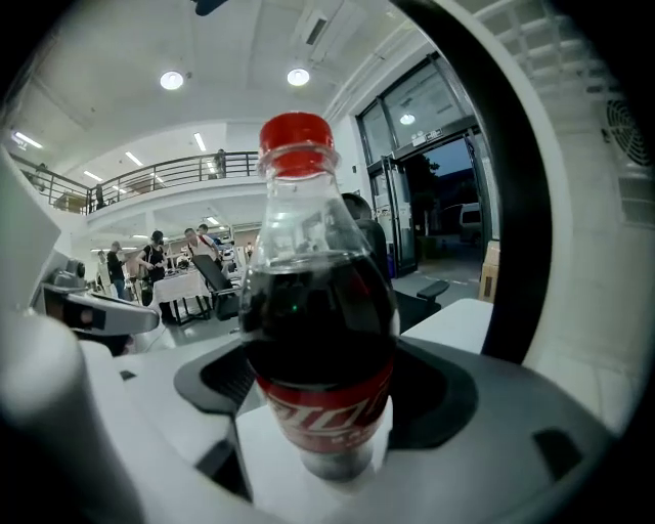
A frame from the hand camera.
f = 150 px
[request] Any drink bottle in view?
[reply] Yes.
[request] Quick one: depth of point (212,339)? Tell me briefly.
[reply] 1.60 m from the camera.
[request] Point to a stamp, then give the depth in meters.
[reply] This photo doesn't show any stamp.
